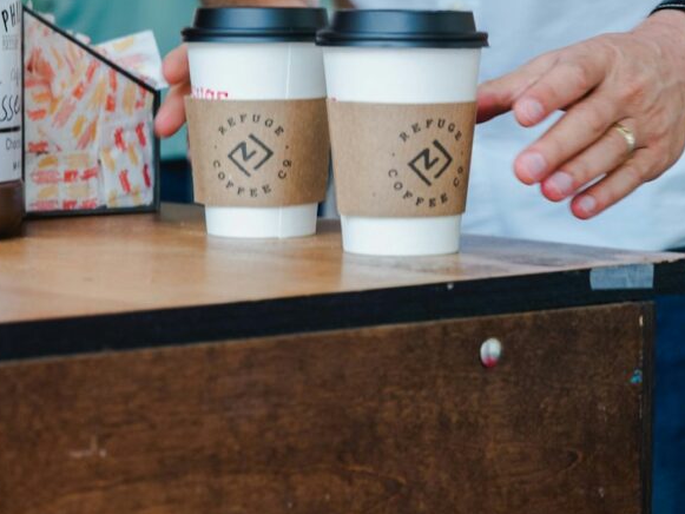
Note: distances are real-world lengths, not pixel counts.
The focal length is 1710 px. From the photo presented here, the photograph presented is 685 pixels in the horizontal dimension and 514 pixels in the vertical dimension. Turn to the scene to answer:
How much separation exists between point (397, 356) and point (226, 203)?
10.1 inches

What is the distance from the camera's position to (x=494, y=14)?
157cm

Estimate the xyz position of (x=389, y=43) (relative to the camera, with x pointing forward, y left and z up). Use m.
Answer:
(0.98, -0.03, 0.12)

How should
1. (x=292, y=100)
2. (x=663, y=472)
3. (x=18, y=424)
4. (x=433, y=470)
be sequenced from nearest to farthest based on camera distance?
1. (x=18, y=424)
2. (x=433, y=470)
3. (x=292, y=100)
4. (x=663, y=472)

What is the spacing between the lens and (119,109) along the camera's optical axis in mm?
1355

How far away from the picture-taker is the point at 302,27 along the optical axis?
3.56 ft

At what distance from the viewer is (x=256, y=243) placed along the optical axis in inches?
43.2

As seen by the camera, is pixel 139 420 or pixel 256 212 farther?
pixel 256 212

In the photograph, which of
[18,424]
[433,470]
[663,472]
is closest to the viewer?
[18,424]

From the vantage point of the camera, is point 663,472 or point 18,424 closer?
point 18,424

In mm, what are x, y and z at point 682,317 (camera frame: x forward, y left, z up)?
(1523, -300, -54)

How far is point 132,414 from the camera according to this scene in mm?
813

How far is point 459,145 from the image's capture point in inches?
40.4

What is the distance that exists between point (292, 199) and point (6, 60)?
20 cm

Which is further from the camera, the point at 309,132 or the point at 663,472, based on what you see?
the point at 663,472

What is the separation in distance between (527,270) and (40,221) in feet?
1.47

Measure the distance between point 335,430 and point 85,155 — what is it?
20.3 inches

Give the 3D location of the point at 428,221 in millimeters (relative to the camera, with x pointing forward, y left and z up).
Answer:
(1025, -51, 21)

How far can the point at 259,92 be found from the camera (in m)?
1.09

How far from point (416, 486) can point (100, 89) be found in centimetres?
55

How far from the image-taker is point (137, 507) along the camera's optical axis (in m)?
0.82

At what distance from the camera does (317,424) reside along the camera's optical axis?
88cm
